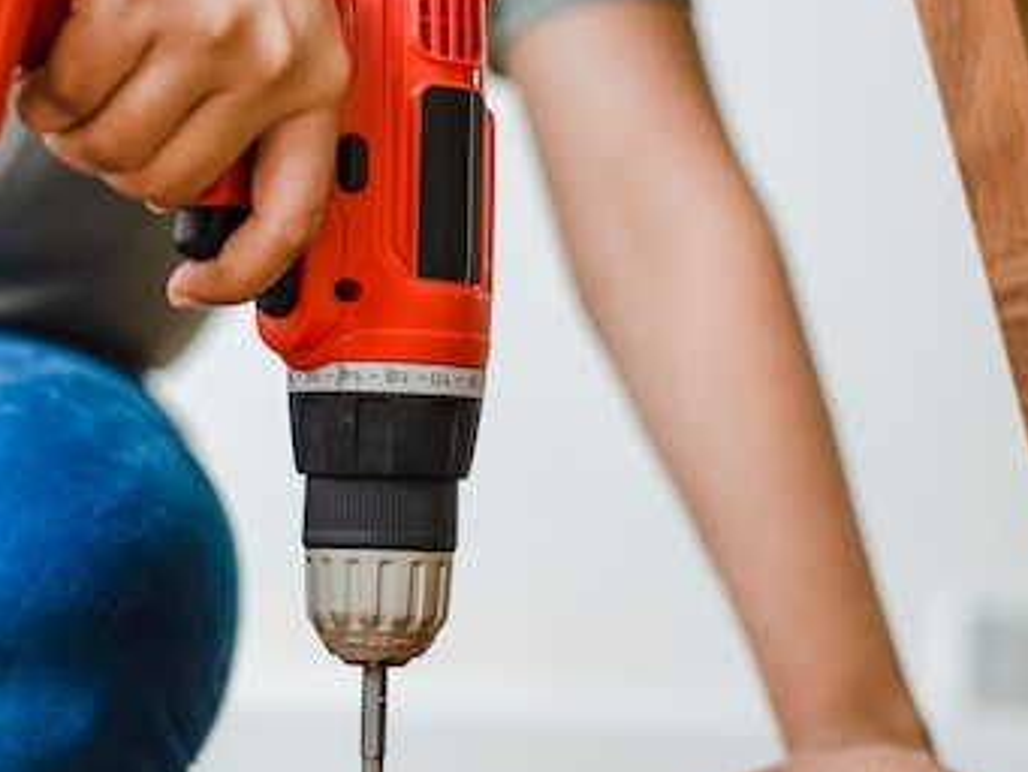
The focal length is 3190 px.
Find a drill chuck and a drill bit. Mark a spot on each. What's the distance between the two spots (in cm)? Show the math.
Drill chuck: at (381, 502), depth: about 89.4 cm
Drill bit: at (372, 755), depth: about 90.9 cm
Offset in the image plane: about 7.3 cm
Depth offset = 90.9 - 89.4 = 1.5 cm
Total distance = sqrt(offset in the image plane^2 + depth offset^2) = sqrt(7.3^2 + 1.5^2) = 7.5 cm
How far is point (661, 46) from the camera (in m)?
1.24
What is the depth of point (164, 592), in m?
1.08
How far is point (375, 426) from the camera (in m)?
0.90
